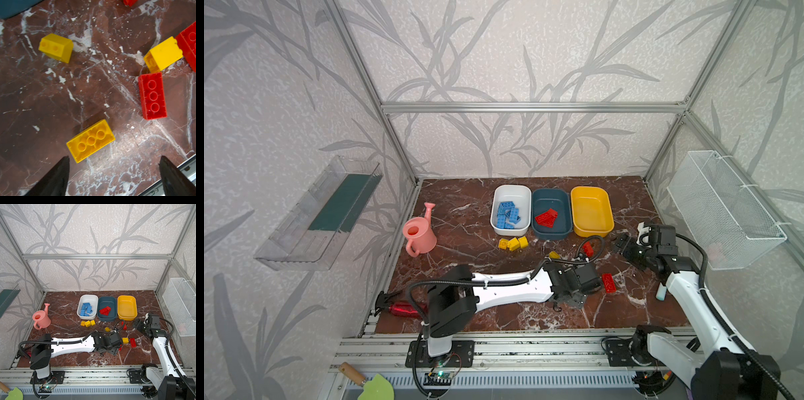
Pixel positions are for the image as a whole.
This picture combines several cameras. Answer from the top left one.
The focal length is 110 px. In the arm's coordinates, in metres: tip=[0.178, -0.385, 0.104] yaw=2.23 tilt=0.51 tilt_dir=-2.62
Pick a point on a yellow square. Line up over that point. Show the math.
Yellow square: at (163, 54)
Where the gripper would land: (110, 137)
Offset right in the picture ≈ 0.075 m
Offset up in the picture ≈ 0.110 m
Picture right, in the arm's axes = (cos(yaw), sin(yaw)) = (cos(2.23), sin(2.23)) = (-0.612, 0.790)
Picture up, in the arm's axes = (-sin(yaw), cos(yaw)) = (-0.790, -0.612)
Move = offset right × picture right + offset up × picture up = 0.075 × (-0.612, 0.790) + 0.110 × (-0.790, -0.612) = (-0.133, -0.008) m
Goal = tip + move = (0.178, -0.385) + (-0.133, -0.008) = (0.045, -0.393) m
Distance to move = √((-0.133)² + (-0.008)²) = 0.133 m
Already lined up (within 0.02 m)? 0.133 ≥ 0.02, so no
